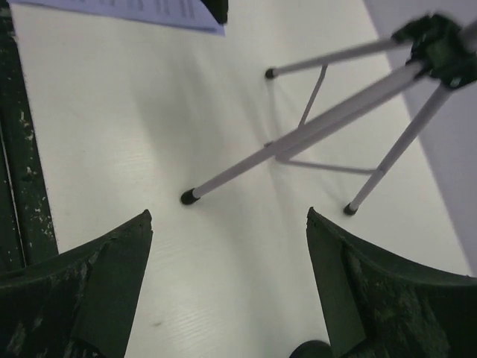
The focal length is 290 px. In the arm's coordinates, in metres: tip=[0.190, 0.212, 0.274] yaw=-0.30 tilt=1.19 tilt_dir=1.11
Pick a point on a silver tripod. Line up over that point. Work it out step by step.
Silver tripod: pixel (310, 132)
Where the gripper would land: (158, 249)
Offset right in the picture ≈ 0.113 m
Offset up in the picture ≈ 0.102 m
Picture right, in the arm's axes = (cos(yaw), sin(yaw)) = (cos(-0.30), sin(-0.30)) = (0.955, -0.296)
Picture up, in the arm's axes = (-sin(yaw), cos(yaw)) = (0.296, 0.955)
Move = offset right × picture right + offset up × picture up = 0.113 × (0.955, -0.296) + 0.102 × (0.296, 0.955) = (0.138, 0.064) m
Goal = tip + move = (0.190, 0.212) + (0.138, 0.064) = (0.328, 0.276) m
Distance to move = √(0.138² + 0.064²) = 0.152 m
Lined up before the move (within 0.02 m)? 0.152 ≥ 0.02, so no
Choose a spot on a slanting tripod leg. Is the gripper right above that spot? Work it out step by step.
Slanting tripod leg: pixel (425, 117)
Where the gripper would land: (158, 249)
Offset right in the picture ≈ 0.235 m
Offset up in the picture ≈ 0.125 m
Picture right, in the arm's axes = (cos(yaw), sin(yaw)) = (cos(-0.30), sin(-0.30)) = (0.955, -0.296)
Picture up, in the arm's axes = (-sin(yaw), cos(yaw)) = (0.296, 0.955)
Move = offset right × picture right + offset up × picture up = 0.235 × (0.955, -0.296) + 0.125 × (0.296, 0.955) = (0.261, 0.050) m
Goal = tip + move = (0.190, 0.212) + (0.261, 0.050) = (0.451, 0.262) m
Distance to move = √(0.261² + 0.050²) = 0.266 m
Lined up (within 0.02 m)? 0.266 ≥ 0.02, so no
